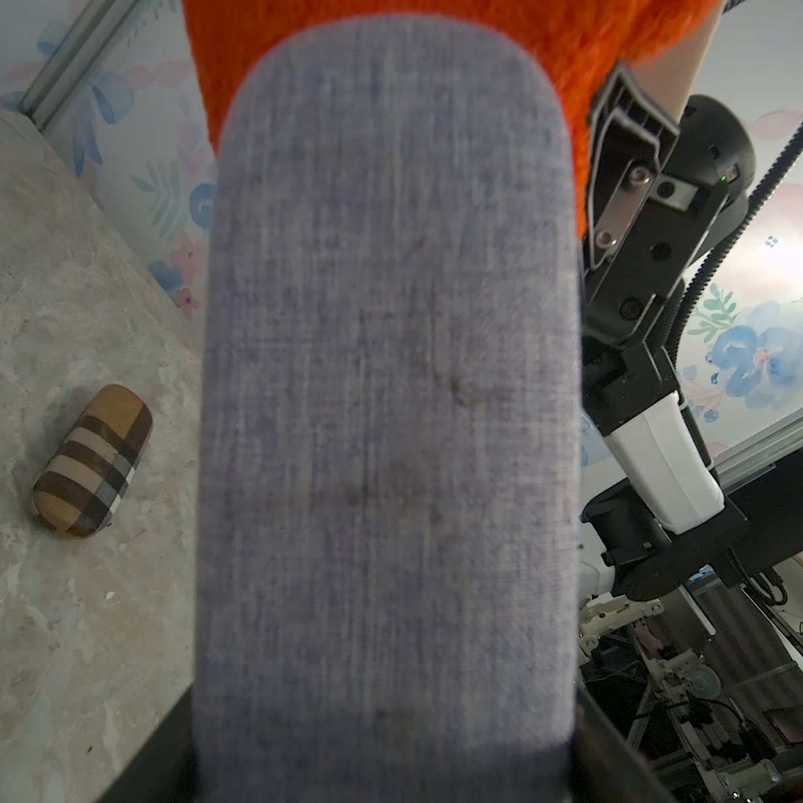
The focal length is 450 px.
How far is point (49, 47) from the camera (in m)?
0.613
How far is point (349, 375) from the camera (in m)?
0.059
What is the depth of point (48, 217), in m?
0.547
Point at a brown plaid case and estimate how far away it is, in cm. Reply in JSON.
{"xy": [83, 480], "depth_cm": 35.8}
